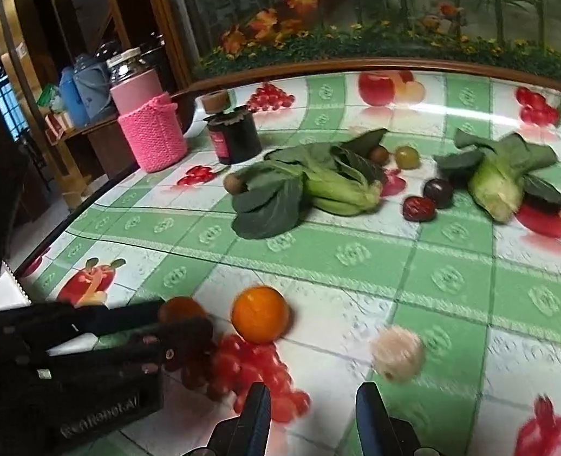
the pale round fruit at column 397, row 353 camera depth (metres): 0.139
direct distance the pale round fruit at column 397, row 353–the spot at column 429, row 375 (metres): 0.026
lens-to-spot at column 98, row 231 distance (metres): 0.371
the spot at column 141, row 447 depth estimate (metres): 0.144
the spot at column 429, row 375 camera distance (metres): 0.144
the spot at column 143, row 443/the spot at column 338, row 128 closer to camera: spot at column 143, row 443
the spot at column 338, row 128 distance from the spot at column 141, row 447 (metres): 0.413
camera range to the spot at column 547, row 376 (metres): 0.122
